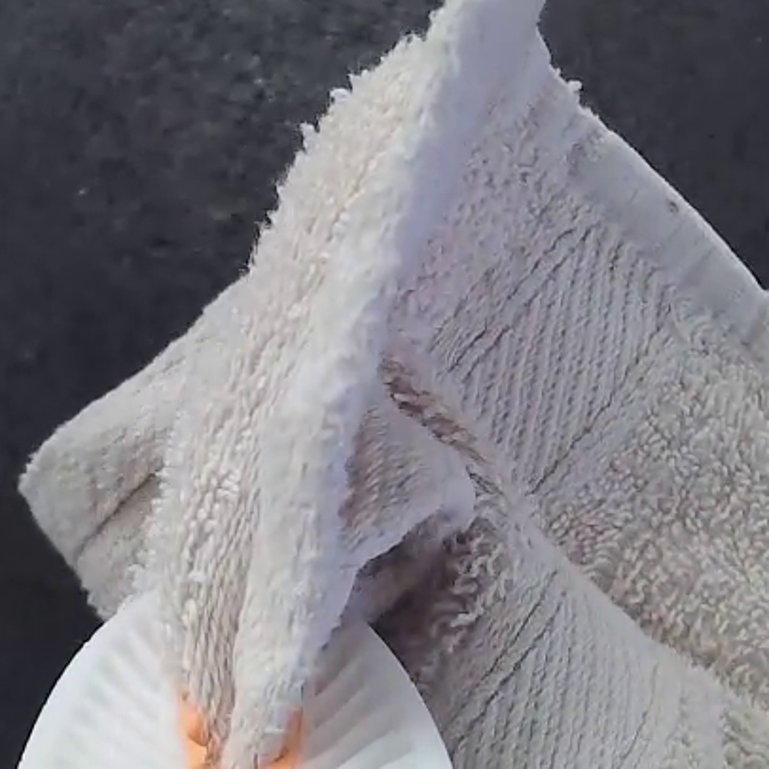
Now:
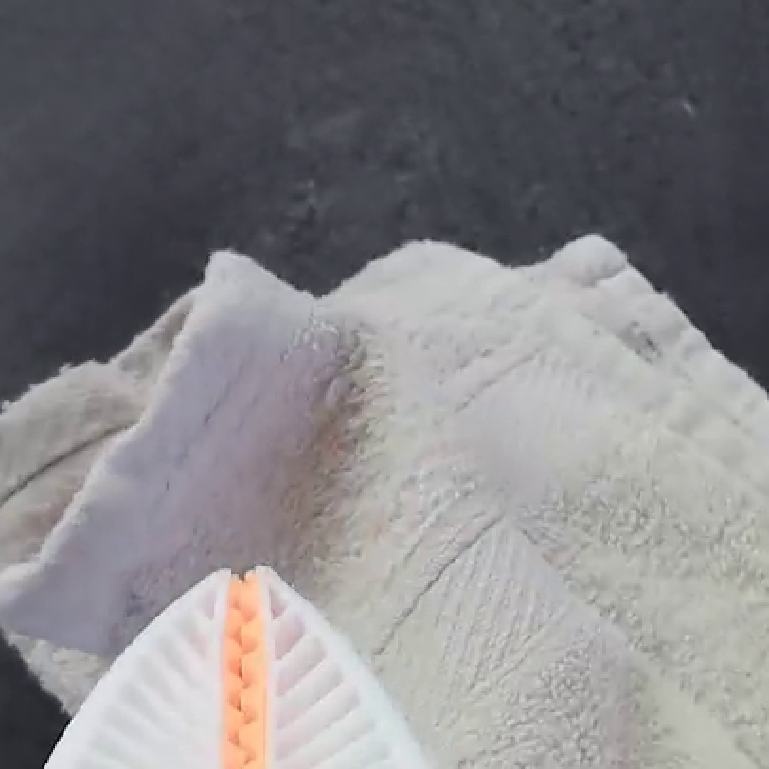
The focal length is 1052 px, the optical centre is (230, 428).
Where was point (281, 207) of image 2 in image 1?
[223, 88]
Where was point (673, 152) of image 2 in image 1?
[693, 36]
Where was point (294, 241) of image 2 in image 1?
[240, 130]
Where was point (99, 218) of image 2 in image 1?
[5, 106]
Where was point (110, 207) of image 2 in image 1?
[18, 92]
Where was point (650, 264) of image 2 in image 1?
[678, 167]
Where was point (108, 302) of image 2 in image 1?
[21, 205]
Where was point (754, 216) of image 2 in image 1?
out of view
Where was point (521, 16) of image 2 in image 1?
out of view
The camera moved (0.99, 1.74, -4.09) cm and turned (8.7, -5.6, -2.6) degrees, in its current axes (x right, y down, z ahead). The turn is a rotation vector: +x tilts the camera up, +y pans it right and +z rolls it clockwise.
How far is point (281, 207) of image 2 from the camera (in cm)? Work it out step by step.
In image 1: (223, 88)
Lens distortion: too large to triangulate
Estimated depth ≈ 27.0 cm
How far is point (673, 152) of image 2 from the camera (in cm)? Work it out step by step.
In image 1: (693, 36)
Lens distortion: too large to triangulate
Estimated depth ≈ 21.8 cm
